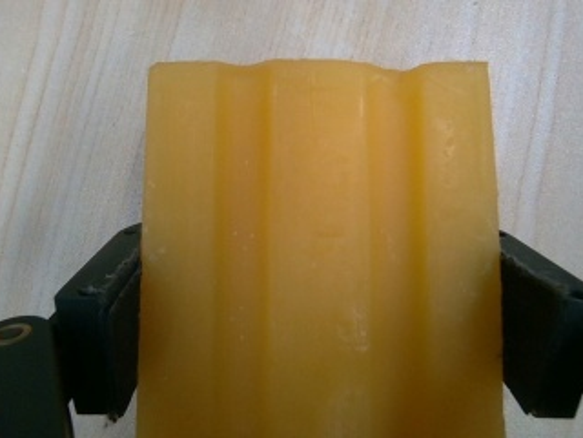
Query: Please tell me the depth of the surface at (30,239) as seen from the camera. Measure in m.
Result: 0.107
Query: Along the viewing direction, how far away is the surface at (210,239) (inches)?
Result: 2.8
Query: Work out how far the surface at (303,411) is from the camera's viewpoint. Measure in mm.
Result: 70
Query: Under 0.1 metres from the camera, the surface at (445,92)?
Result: Yes
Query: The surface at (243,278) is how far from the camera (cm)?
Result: 7.1
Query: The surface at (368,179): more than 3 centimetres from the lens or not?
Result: Yes
